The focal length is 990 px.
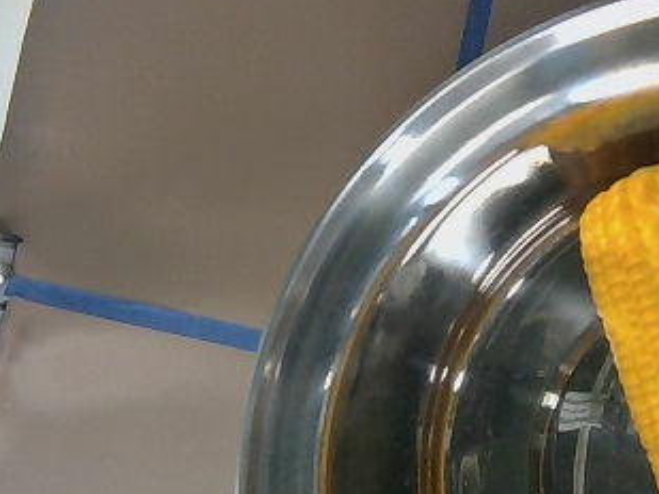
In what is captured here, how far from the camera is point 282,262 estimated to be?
419mm

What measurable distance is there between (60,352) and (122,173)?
0.088 meters

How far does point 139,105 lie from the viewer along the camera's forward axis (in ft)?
1.533

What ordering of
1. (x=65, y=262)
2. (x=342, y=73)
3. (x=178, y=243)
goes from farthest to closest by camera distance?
(x=65, y=262) > (x=178, y=243) > (x=342, y=73)

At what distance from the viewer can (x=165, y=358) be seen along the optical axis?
17.30 inches

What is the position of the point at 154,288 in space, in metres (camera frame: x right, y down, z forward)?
(-0.077, 0.019, 0.448)

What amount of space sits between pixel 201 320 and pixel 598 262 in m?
0.215

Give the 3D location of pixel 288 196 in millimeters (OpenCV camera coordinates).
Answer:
(-17, -21, 422)

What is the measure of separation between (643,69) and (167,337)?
0.264 metres

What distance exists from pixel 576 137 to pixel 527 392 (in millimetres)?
95

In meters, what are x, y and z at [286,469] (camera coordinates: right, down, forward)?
(-0.011, 0.059, 0.261)

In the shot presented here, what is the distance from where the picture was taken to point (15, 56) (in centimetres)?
53.5

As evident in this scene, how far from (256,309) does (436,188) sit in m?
0.176

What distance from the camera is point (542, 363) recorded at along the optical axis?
0.314m

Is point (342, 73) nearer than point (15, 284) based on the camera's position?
Yes

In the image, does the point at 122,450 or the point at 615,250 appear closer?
the point at 615,250

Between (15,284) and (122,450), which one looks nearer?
(122,450)

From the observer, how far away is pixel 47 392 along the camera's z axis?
46.8 centimetres

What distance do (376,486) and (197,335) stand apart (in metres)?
0.167

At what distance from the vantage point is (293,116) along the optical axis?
426 millimetres

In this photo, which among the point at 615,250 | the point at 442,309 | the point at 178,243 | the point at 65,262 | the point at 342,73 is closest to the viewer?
the point at 615,250

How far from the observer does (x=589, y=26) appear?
0.237 m

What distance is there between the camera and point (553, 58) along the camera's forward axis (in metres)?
0.242
